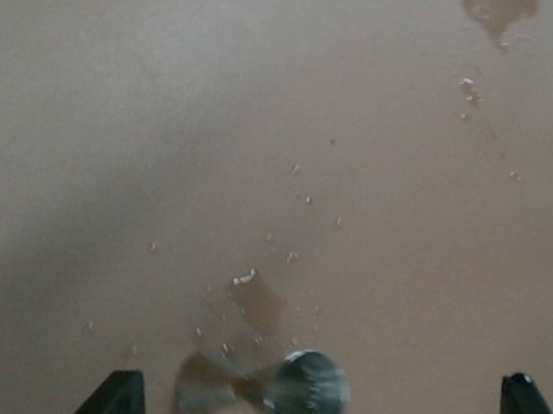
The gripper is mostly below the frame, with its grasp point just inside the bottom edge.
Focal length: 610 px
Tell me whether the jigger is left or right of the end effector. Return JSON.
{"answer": "left"}
